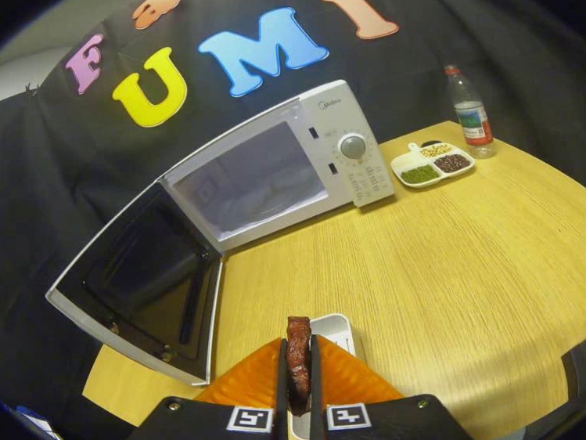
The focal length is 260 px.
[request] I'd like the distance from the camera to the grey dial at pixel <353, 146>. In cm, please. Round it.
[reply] 36
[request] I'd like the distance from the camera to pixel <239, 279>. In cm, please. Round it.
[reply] 45
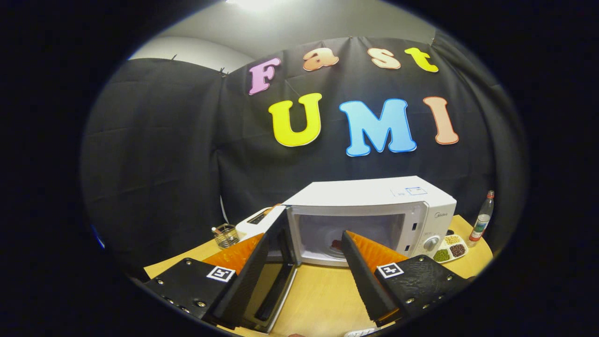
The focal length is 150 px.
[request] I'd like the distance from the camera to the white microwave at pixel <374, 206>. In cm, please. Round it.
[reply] 25
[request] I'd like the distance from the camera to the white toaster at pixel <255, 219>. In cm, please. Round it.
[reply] 44
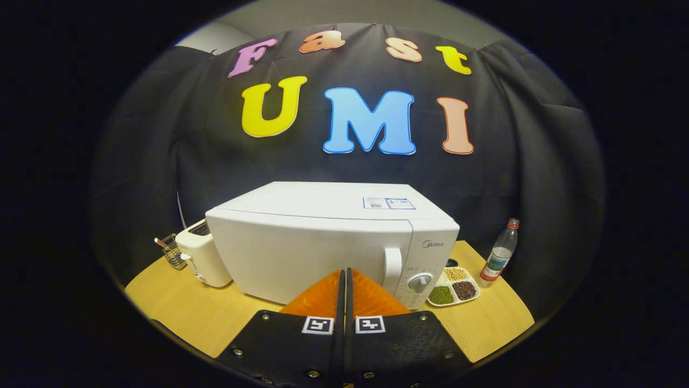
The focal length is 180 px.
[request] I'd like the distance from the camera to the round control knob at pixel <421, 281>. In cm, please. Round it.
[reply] 21
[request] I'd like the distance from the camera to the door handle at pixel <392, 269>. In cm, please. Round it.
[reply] 19
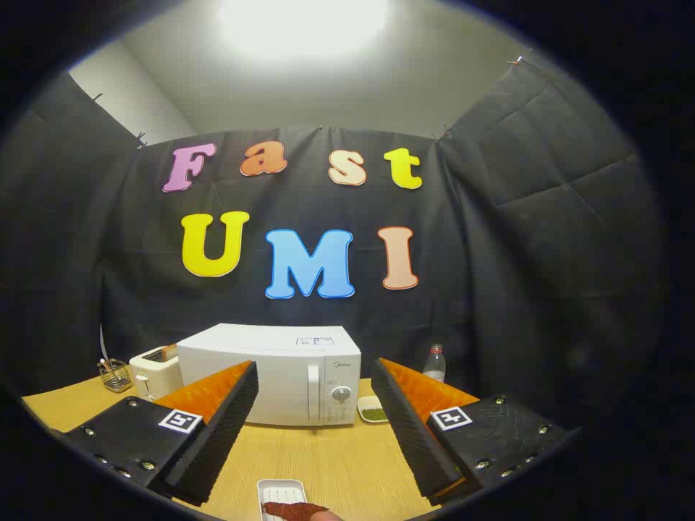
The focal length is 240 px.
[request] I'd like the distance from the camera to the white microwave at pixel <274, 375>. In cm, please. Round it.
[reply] 39
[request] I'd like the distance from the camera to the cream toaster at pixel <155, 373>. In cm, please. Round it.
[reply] 35
